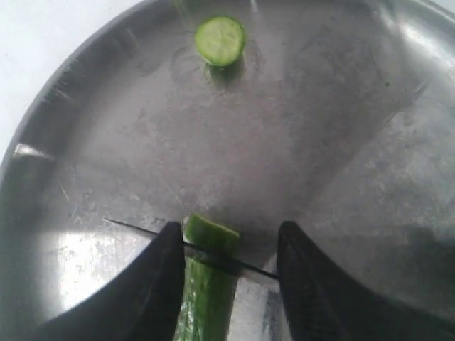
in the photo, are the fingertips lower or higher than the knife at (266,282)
In the photo, the fingertips appear higher than the knife at (266,282).

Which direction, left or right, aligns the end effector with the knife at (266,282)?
Pretty sure it's right.

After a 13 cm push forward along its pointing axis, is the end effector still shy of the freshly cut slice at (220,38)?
no

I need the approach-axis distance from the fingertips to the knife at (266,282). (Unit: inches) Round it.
Looks like 1 in.

